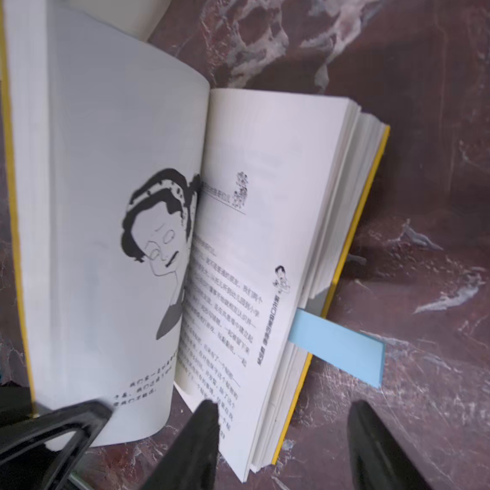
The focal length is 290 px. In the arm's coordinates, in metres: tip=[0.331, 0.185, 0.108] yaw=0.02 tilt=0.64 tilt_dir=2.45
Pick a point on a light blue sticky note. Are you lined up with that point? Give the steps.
Light blue sticky note: pixel (337, 347)
Spot straight below the gripper: (336, 355)
Error right in the image ≈ 0.000 m
Error up in the image ≈ 0.004 m
Image right, in the arm's axes = (cos(yaw), sin(yaw)) = (cos(0.02), sin(0.02)) = (1.000, 0.020)
Image up, in the arm's axes = (-sin(yaw), cos(yaw)) = (-0.020, 1.000)
Move = error right × image right + error up × image up = 0.000 × (1.000, 0.020) + 0.004 × (-0.020, 1.000) = (0.000, 0.004) m
Target = tip + move = (0.331, 0.185) + (0.000, 0.004) = (0.331, 0.189) m
Distance to move = √(0.000² + 0.004²) = 0.004 m
Lined up (within 0.02 m)? 0.004 < 0.02, so yes
